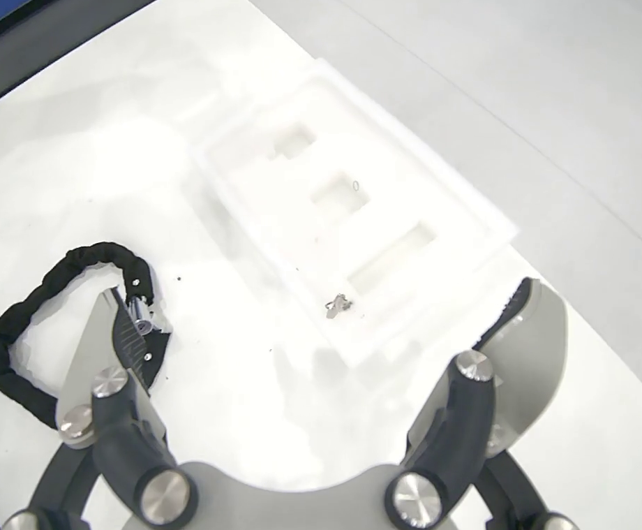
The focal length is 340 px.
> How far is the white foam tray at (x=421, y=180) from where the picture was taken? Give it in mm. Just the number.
346
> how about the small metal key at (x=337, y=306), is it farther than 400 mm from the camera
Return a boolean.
false
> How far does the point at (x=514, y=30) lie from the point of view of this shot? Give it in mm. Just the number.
1289
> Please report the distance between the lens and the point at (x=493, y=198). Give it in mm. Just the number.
1041
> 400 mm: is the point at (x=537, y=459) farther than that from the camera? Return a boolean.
false
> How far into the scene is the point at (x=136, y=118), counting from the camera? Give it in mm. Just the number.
447
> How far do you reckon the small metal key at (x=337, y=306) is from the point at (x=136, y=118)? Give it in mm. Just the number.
389
